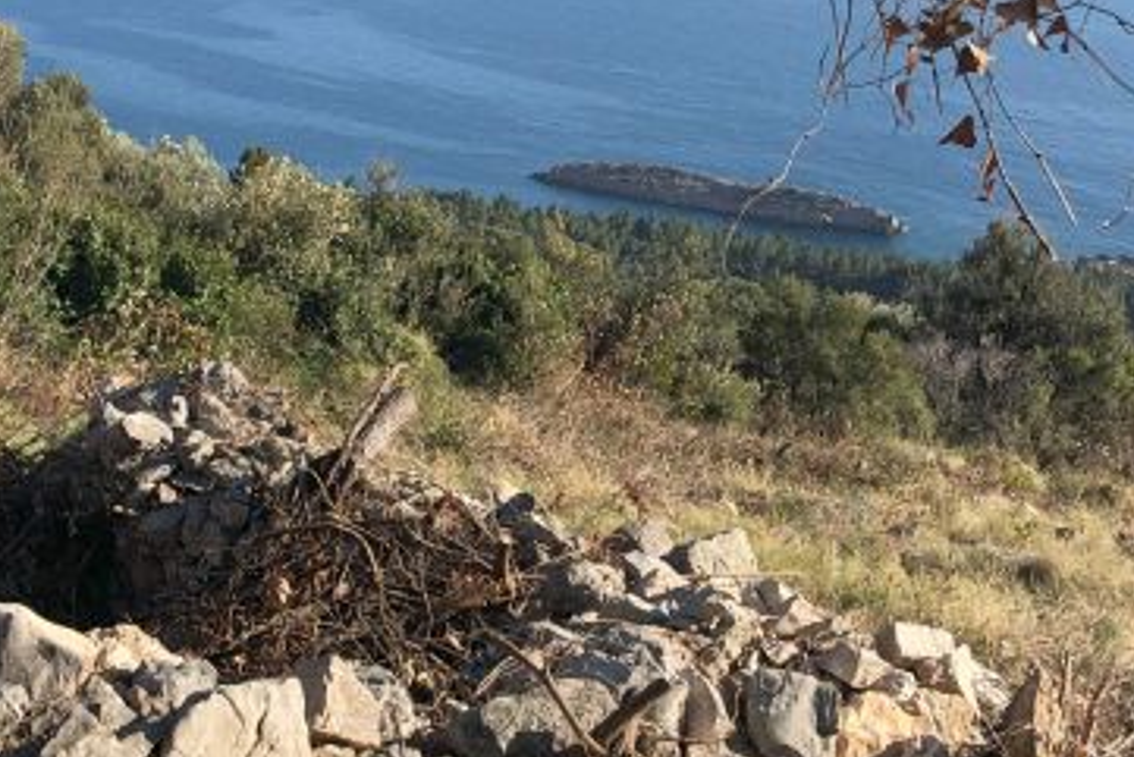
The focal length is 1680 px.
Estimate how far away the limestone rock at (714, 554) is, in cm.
671.5
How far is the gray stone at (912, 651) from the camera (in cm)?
577.3
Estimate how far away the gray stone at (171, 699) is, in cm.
465.6
